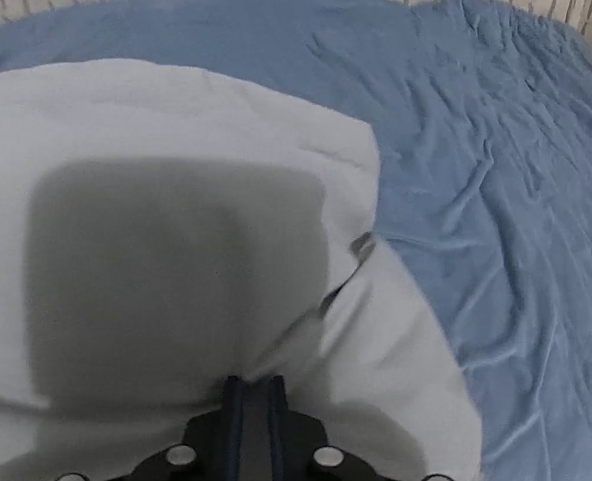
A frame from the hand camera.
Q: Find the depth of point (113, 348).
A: 4.1 in
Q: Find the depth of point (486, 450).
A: 6.8 in
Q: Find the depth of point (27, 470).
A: 3.1 in
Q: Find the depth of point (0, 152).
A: 3.7 in
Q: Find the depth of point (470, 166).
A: 13.3 in
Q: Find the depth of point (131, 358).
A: 4.2 in
